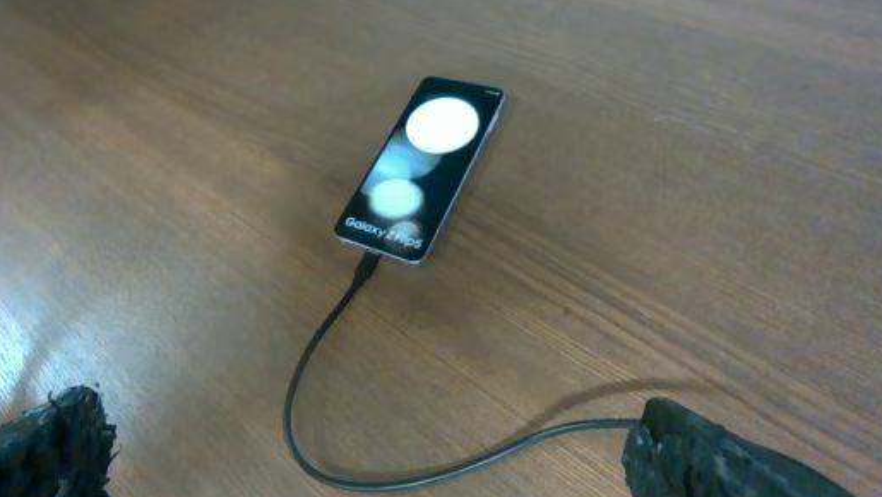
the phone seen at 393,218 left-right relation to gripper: right
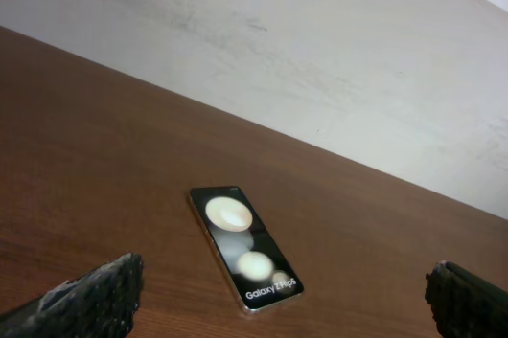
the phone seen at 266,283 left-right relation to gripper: left
